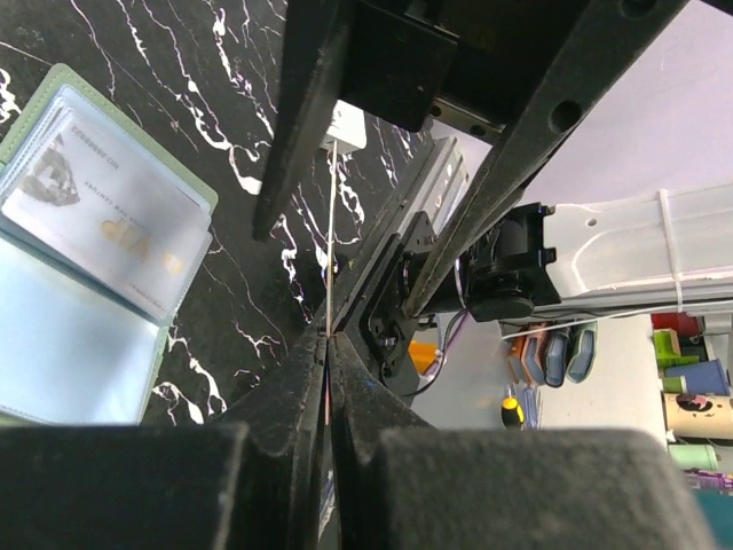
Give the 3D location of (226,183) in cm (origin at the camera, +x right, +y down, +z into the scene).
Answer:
(-8.7, -5.7, 30.3)

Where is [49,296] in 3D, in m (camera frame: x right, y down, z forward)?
(-0.128, 0.009, 0.191)

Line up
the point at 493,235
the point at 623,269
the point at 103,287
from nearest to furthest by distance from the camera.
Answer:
the point at 103,287 < the point at 623,269 < the point at 493,235

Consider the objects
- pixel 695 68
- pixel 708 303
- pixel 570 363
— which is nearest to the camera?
pixel 695 68

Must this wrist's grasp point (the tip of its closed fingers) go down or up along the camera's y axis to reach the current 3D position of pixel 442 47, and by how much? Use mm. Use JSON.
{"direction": "up", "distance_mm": 92}

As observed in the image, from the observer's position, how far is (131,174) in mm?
226

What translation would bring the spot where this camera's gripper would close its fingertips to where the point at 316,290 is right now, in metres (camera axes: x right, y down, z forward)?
(-0.026, -0.007, 0.227)

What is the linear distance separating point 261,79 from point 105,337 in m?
0.220

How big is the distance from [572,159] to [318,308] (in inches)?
18.16

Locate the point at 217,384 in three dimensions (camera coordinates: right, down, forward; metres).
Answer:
(-0.085, 0.062, 0.276)

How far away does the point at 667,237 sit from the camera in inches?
14.36

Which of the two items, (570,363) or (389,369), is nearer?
(389,369)

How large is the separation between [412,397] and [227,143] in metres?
0.306

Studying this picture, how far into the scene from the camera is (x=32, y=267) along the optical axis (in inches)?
7.36

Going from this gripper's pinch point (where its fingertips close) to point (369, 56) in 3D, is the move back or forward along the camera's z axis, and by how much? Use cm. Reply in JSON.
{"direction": "forward", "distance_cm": 1.9}

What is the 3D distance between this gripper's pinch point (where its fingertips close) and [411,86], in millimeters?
88

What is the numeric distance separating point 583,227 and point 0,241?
14.86 inches

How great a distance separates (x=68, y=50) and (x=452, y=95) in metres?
0.181

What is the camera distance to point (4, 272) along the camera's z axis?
0.177 m

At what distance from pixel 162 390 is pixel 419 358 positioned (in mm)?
320

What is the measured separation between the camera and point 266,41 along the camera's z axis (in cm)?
35.9

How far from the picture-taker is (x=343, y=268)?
0.414m

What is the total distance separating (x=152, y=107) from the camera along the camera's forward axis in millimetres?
261

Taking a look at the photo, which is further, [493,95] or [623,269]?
[623,269]

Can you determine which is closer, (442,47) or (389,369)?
(442,47)

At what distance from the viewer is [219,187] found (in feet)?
0.979

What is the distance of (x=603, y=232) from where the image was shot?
387 mm
